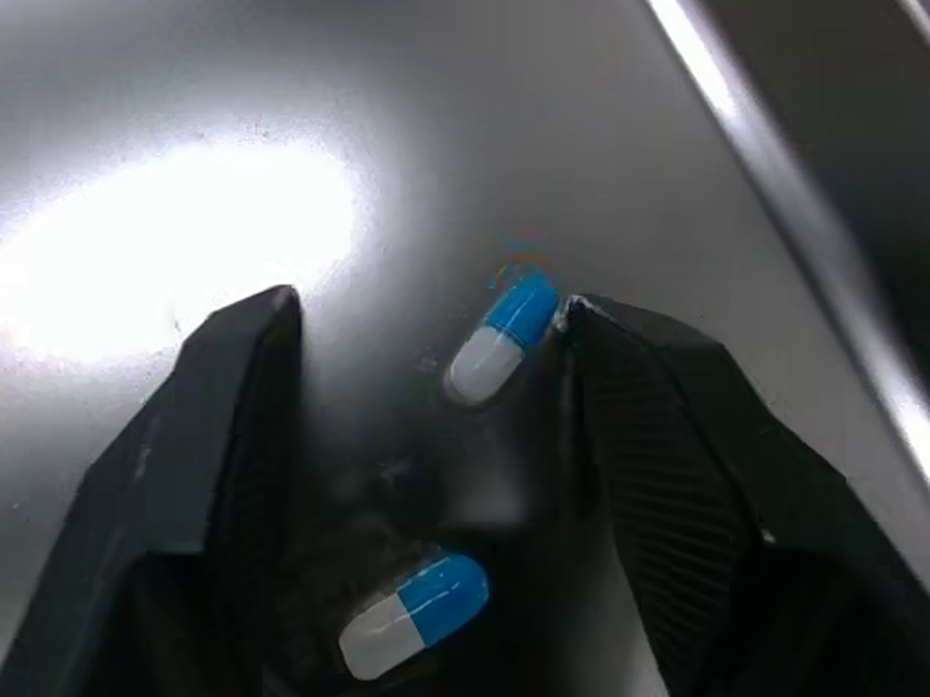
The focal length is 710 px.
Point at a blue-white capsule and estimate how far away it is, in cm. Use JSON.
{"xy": [442, 597], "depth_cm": 9.0}
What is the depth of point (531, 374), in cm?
10.7
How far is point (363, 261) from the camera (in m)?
0.111
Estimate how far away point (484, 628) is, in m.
0.096
